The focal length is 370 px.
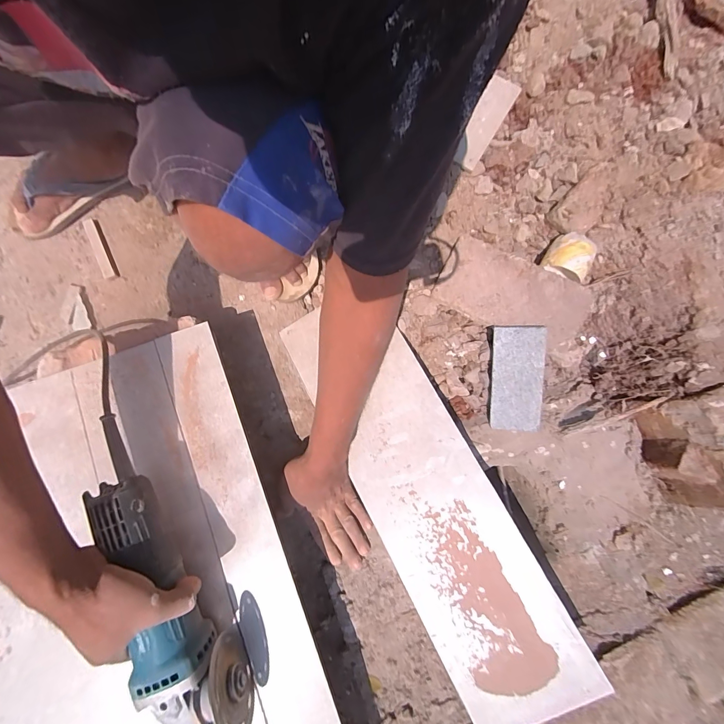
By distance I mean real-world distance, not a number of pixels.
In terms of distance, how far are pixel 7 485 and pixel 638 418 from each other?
0.71 meters

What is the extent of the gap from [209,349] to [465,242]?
387mm

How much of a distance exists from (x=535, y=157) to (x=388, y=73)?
1.598 feet

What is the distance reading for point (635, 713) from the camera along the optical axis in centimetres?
46.4

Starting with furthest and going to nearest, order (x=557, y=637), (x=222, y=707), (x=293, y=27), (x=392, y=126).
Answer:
(x=557, y=637) → (x=222, y=707) → (x=392, y=126) → (x=293, y=27)

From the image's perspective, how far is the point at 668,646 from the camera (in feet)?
1.60

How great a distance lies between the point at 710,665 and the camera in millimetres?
479

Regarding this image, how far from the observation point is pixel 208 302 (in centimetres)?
59.2

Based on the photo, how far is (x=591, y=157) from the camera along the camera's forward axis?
0.55 meters

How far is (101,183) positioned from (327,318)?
49.4cm

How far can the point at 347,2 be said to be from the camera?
15.7 cm

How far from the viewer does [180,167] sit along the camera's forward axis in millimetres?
192

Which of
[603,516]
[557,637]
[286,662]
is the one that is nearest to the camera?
[286,662]

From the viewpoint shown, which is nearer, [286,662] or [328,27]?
[328,27]

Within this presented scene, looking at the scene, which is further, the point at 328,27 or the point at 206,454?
the point at 206,454

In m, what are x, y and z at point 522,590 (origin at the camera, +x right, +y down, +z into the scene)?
(0.199, 0.284, 0.455)

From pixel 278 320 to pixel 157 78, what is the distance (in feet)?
1.34

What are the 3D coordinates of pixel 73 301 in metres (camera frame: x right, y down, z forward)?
(-0.448, -0.093, 0.567)

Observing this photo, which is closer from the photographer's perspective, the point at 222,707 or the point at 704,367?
the point at 222,707

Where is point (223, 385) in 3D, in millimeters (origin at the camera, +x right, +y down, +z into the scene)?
(-171, 29, 451)

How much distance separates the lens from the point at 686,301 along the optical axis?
0.51 meters

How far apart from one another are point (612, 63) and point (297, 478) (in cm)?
74.6

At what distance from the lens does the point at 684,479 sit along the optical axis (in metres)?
0.49
